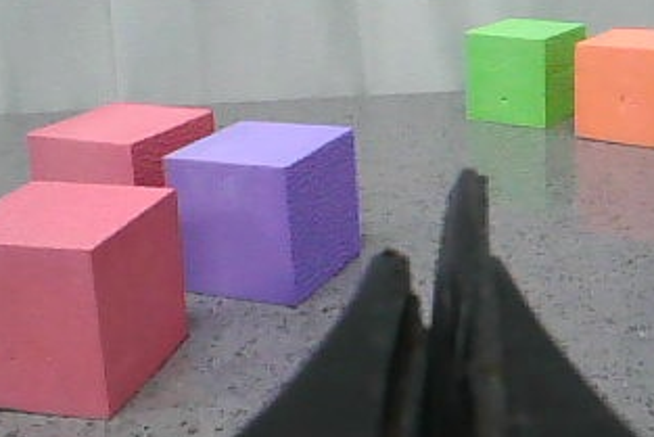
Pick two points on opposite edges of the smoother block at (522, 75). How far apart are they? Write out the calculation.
True size: about 7.1 cm
Opposite edges: (519, 123), (526, 19)
Apparent size = sqrt((526 - 519)^2 + (123 - 19)^2) = 104 px
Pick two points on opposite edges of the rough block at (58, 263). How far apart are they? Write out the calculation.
True size: about 8.6 cm
Opposite edges: (58, 182), (58, 412)
Apparent size = 412 - 182 = 230 px
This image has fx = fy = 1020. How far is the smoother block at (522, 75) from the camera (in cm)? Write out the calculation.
Depth = focal length * true size / apparent size = 1020 * 7.1 / 104 = 69.6 cm
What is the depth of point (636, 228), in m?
0.490
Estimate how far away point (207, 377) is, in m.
0.368
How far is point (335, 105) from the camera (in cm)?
75.2
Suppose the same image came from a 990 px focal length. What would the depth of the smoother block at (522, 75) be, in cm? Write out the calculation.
Depth = focal length * true size / apparent size = 990 * 7.1 / 104 = 67.6 cm
